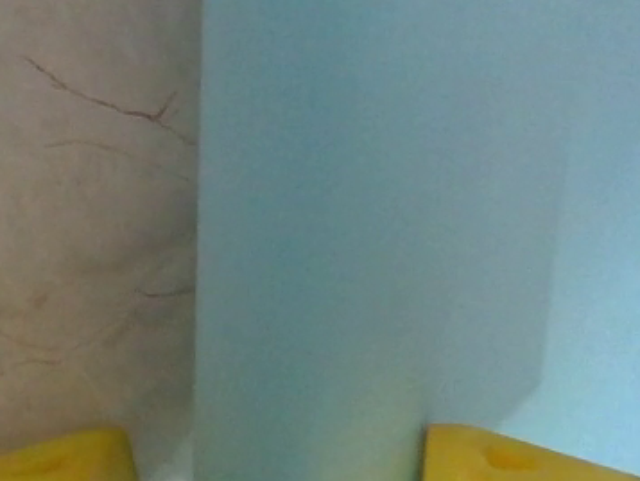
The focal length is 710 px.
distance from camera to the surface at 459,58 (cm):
9.4
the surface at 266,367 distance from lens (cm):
9.4
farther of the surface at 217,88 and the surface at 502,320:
surface at 502,320
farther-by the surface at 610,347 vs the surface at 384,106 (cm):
3.0
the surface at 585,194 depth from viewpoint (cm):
10.9
